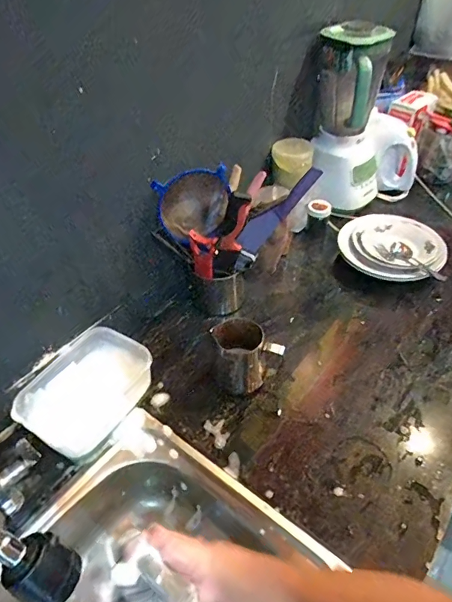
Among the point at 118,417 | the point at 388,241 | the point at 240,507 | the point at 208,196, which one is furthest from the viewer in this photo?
the point at 388,241

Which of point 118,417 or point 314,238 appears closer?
point 118,417

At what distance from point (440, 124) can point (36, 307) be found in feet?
3.470

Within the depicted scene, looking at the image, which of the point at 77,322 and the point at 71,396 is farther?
the point at 77,322

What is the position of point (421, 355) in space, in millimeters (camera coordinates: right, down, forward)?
(355, 99, 784)

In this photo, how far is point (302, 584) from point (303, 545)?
175mm

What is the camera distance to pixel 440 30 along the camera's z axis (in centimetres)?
118.5

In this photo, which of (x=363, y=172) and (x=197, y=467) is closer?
(x=197, y=467)

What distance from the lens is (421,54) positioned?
132.9 centimetres

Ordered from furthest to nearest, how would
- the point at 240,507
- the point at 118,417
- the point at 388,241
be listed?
the point at 388,241, the point at 118,417, the point at 240,507

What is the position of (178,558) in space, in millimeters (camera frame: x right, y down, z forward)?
(-48, 262, 440)

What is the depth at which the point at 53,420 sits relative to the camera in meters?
0.665

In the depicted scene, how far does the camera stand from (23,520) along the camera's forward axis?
61.8 centimetres

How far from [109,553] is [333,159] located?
0.920 m

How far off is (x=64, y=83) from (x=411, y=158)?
842 millimetres

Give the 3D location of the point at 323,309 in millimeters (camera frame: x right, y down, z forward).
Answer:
(214, 18, 945)

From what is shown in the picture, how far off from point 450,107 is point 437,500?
1.167 m

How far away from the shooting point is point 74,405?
2.274 ft

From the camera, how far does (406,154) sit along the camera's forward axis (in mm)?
1099

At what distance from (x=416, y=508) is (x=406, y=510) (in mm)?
15

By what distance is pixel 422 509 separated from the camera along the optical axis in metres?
0.603

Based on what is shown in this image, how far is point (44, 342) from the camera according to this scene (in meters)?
0.789

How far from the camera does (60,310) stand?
2.635ft
